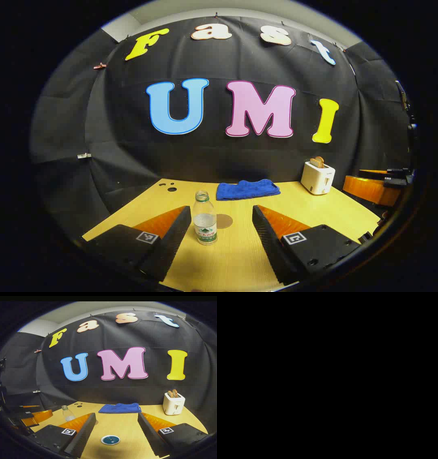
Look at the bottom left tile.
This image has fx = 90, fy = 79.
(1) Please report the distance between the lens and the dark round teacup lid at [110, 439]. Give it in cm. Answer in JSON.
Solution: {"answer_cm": 33.2}
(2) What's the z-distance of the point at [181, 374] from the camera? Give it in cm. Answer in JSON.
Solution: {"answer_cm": 49.1}
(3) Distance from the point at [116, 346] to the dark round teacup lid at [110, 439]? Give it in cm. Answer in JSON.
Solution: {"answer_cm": 73.7}
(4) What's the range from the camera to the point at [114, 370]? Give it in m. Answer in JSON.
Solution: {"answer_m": 0.678}
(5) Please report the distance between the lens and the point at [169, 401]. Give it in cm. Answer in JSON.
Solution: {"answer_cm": 45.3}
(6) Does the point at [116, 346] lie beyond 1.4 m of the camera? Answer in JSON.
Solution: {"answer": false}
